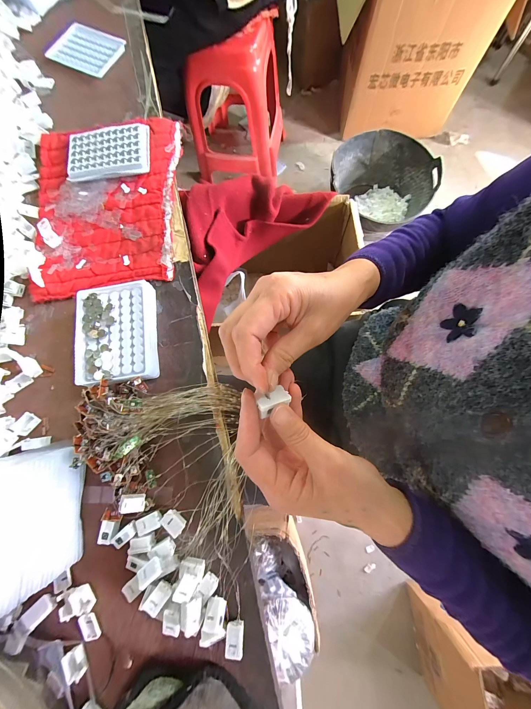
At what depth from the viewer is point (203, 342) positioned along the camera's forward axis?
361 mm

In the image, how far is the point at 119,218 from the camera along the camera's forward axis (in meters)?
0.406

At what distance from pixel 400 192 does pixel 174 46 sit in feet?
3.222

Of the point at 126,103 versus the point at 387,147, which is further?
the point at 387,147

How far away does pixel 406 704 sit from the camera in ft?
3.030

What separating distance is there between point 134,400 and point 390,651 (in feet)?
3.957

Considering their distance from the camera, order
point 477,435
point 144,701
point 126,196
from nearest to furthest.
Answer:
point 477,435, point 144,701, point 126,196

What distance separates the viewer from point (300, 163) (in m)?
1.277

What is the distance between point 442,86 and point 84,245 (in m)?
1.561

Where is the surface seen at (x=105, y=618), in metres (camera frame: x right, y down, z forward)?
(-0.183, 0.301, 0.297)

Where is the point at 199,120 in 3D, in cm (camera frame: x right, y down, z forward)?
(-27.0, -95.9, 106.2)

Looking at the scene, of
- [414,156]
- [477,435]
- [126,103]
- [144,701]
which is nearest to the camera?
[477,435]

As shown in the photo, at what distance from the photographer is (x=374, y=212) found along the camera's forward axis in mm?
1124

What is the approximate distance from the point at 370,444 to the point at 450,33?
58.93 inches

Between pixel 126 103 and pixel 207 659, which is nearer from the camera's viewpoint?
pixel 207 659

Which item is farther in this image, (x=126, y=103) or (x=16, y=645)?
(x=126, y=103)

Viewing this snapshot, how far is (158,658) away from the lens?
286mm

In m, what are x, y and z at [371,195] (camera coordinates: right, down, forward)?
(0.486, -0.727, 1.180)

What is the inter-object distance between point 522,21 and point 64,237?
6.979 ft

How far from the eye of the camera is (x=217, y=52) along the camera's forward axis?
0.846 meters

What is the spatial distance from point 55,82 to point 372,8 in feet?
3.822

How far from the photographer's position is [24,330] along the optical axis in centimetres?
38.0

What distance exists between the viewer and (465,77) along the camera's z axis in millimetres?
1057
